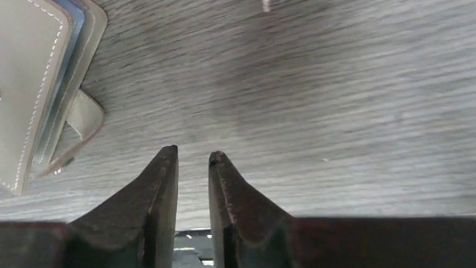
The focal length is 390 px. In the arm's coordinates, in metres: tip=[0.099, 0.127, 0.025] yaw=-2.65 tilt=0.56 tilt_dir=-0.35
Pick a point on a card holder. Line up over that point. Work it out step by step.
Card holder: at (17, 28)
Spot straight below the gripper: (208, 139)
Offset right in the image ≈ -0.065 m
Offset up in the image ≈ 0.048 m
Image right, in the arm's axes = (cos(yaw), sin(yaw)) = (cos(-2.65), sin(-2.65)) = (-0.882, -0.472)
Image up, in the arm's axes = (-sin(yaw), cos(yaw)) = (0.472, -0.882)
Move = offset right · image right + offset up · image up = -0.065 · (-0.882, -0.472) + 0.048 · (0.472, -0.882) = (0.080, -0.012) m
New position = tip + move = (0.099, 0.127) + (0.080, -0.012) = (0.179, 0.115) m
Distance to move = √(0.080² + (-0.012)²) = 0.081 m
Lined up before the move (within 0.02 m)? 0.081 ≥ 0.02, so no
